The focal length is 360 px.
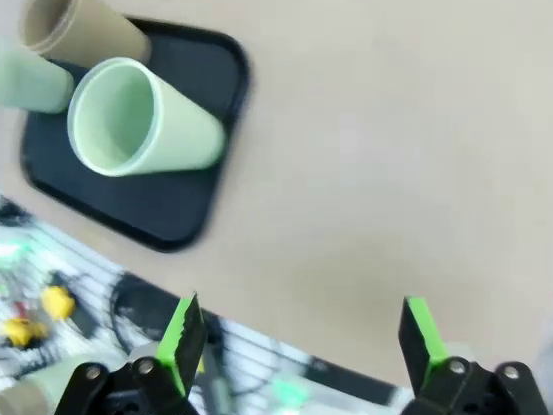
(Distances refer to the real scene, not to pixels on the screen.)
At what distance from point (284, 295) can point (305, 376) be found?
237 millimetres

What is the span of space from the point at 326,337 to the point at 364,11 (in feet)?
1.226

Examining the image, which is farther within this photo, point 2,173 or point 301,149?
point 2,173

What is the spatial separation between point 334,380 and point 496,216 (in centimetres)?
36.2

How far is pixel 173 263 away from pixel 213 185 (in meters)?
0.109

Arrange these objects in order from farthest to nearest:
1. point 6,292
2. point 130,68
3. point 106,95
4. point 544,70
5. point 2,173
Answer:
point 6,292 → point 2,173 → point 544,70 → point 106,95 → point 130,68

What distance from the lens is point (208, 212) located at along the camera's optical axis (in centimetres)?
40.7

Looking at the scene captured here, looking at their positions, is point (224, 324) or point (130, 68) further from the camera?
point (224, 324)

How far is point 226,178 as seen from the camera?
40.5 centimetres

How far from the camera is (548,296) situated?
336 millimetres

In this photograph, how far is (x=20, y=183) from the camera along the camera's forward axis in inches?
18.89

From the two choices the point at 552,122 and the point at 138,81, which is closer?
the point at 138,81

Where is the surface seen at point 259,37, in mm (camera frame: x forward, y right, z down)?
(388, -21, -196)

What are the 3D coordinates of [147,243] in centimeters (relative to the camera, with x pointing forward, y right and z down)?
(41.7, -15.5, 4.3)

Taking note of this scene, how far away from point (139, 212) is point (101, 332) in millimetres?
367

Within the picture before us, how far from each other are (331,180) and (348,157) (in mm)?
31

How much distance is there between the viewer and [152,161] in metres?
0.269

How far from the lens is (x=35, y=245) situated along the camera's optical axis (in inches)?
25.90

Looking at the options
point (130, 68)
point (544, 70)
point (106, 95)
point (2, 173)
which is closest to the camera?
point (130, 68)

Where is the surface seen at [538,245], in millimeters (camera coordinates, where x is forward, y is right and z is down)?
(337, 298, 44)

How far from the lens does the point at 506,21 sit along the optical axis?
33.1cm

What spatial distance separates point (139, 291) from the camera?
593 mm

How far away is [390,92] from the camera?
0.365m
